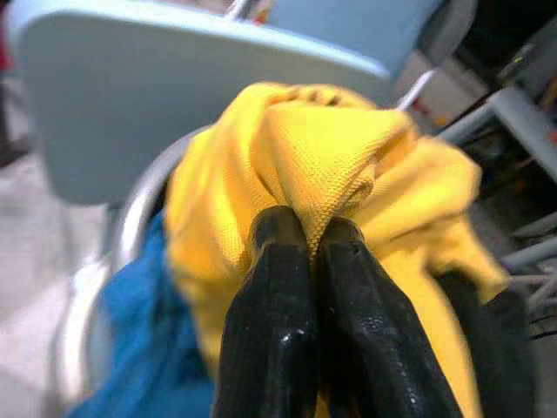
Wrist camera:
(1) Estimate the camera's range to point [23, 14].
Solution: 199 mm
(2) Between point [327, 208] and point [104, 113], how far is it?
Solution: 255 mm
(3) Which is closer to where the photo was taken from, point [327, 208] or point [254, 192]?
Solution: point [327, 208]
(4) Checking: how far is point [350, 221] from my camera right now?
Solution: 85 mm
